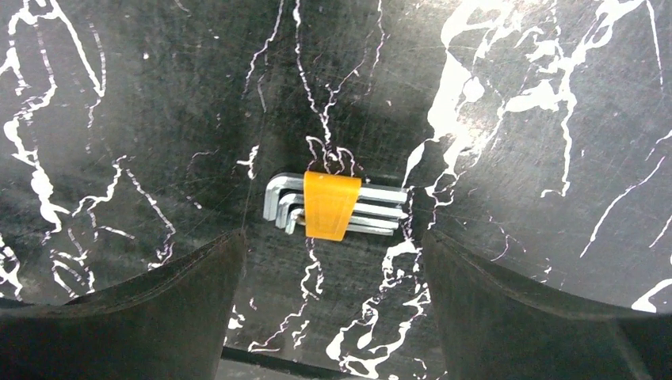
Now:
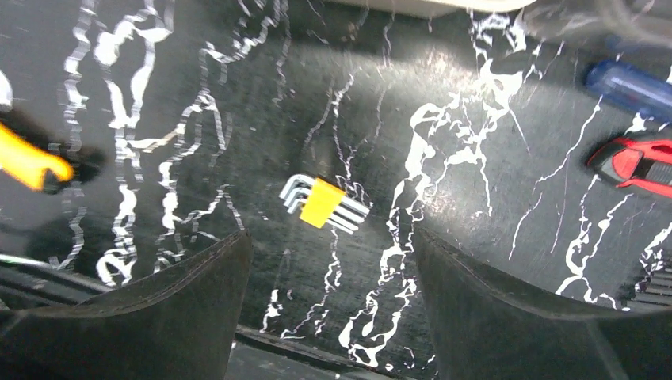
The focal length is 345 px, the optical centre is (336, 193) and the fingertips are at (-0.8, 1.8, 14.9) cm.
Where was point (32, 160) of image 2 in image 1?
out of view
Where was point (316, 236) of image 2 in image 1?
[281, 230]
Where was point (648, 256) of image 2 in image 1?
out of view
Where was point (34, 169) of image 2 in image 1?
out of view
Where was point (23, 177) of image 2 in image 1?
out of view
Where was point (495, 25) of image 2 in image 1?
out of view
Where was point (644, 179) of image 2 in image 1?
out of view
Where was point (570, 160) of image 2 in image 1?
out of view
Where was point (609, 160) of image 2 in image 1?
out of view
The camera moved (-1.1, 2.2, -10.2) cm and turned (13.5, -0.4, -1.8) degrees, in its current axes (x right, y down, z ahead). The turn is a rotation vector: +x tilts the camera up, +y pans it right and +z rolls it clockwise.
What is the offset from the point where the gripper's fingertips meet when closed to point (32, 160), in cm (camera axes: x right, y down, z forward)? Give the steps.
Match in image 1: out of view, so can't triangulate
Depth by eye ≈ 23.2 cm
Right of the camera ≈ -20.7 cm
Down from the camera ≈ -2.3 cm
Offset = (right, down, depth) - fingertips = (-20.7, -2.3, 23.2) - (-0.8, 1.8, 14.9) = (-19.9, -4.1, 8.3) cm
Between the fingers? no
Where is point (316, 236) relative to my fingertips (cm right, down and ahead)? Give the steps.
Match in image 1: (281, 230)
Lens distortion: small
Without the rotation = (281, 230) rotated by (-13.5, 0.4, 1.8) degrees = (278, 314)
Parallax in y = 314 - 236 = 78 px
Pixels from centre = 314 - 193 = 121 px
Depth = (focal length × move down - pixels from centre × move ahead) / parallax = (345 × 2.2 - 121 × (-10.2)) / 78 = (759 - (-1234.2)) / 78 = 1993.2 / 78 = 25.6 cm
Right of the camera = (x - centre x) × depth / focal length = (316 - 336) × 25.6 / 345 = -1.5 cm
Down from the camera = (y - centre y) × depth / focal length = (236 - 193) × 25.6 / 345 = 3.2 cm
Offset = (right, down, depth) - fingertips = (-1.5, 3.2, 25.6) - (-0.8, 1.8, 14.9) = (-0.7, 1.4, 10.7) cm
Between the fingers? no
